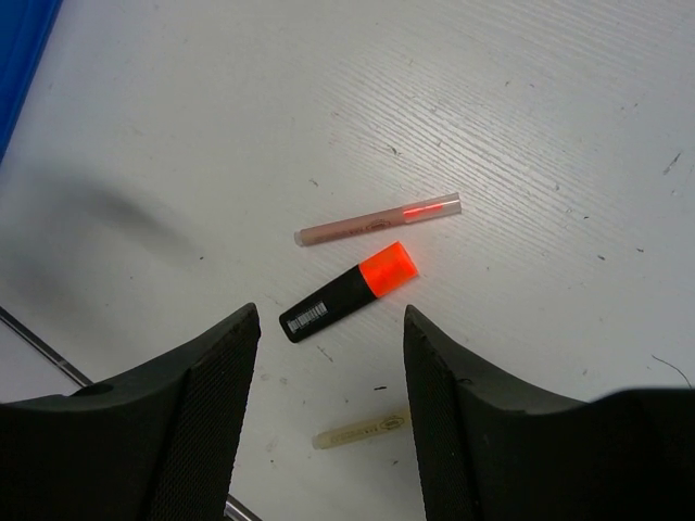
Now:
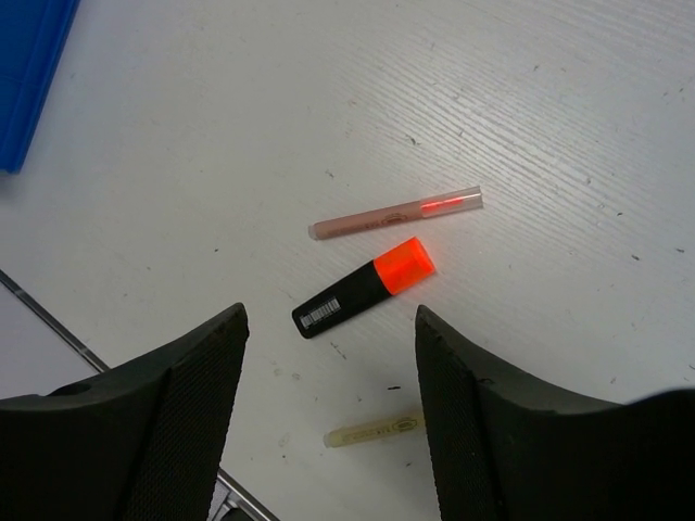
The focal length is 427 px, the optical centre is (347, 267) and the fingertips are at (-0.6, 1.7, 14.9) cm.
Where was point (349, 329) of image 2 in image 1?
[335, 332]
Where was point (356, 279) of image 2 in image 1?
[342, 283]
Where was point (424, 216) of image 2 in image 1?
[406, 222]
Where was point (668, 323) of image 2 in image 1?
[632, 317]
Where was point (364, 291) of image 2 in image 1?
[350, 294]
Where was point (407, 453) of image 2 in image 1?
[394, 451]
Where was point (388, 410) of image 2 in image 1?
[374, 411]
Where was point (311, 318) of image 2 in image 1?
[298, 322]
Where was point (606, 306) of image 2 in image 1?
[576, 303]
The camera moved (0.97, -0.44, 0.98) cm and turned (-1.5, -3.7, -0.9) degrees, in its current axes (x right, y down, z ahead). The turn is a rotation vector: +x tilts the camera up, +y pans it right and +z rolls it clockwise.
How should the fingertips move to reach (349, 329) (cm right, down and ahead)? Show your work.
Match in image 1: (335, 332)
Lens distortion: small
Corrected for the turn = (335, 332) rotated by (1.5, 3.7, 0.9) degrees = (362, 321)
Parallax in x = 362 - 349 = 13 px
Pixels from centre = 362 - 347 = 15 px
Depth = (focal length × move right - pixels from centre × move ahead) / parallax = (427 × 0.97 - 15 × 0.98) / 13 = (414.19 - 14.7) / 13 = 399.49 / 13 = 30.7 cm
Right of the camera = (x - centre x) × depth / focal length = (349 - 347) × 30.7 / 427 = 0.1 cm
Down from the camera = (y - centre y) × depth / focal length = (329 - 267) × 30.7 / 427 = 4.5 cm
Offset = (right, down, depth) - fingertips = (0.1, 4.5, 30.7) - (-0.6, 1.7, 14.9) = (0.7, 2.8, 15.8) cm
Is that point where the fingertips would close? no
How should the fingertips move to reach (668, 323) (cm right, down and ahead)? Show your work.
Match in image 1: (632, 317)
Lens distortion: small
Corrected for the turn = (632, 317) rotated by (1.5, 3.7, 0.9) degrees = (672, 313)
Parallax in y = 313 - 323 = -10 px
Pixels from centre = 313 - 267 = 46 px
Depth = (focal length × move down - pixels from centre × move ahead) / parallax = (427 × (-0.44) - 46 × 0.98) / (-10) = (-187.88 - 45.08) / (-10) = -232.96 / (-10) = 23.3 cm
Right of the camera ≈ 17.8 cm
Down from the camera ≈ 3.2 cm
Offset = (right, down, depth) - fingertips = (17.8, 3.2, 23.3) - (-0.6, 1.7, 14.9) = (18.4, 1.5, 8.4) cm
Is that point where the fingertips would close? no
